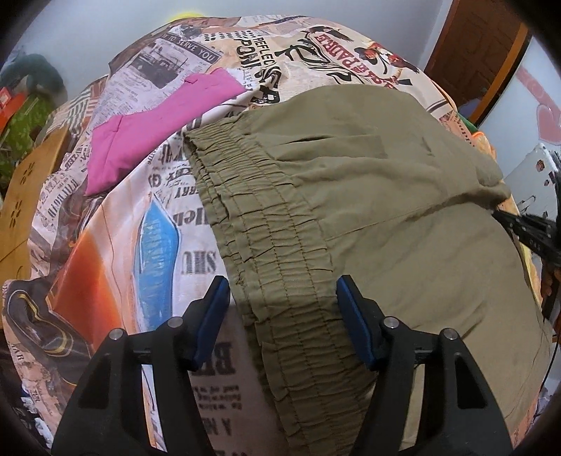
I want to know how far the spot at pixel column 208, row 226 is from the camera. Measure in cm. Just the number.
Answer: 14.1
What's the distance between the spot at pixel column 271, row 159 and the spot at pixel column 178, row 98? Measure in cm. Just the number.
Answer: 22.1
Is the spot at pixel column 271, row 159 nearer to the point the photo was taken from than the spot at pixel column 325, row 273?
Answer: no
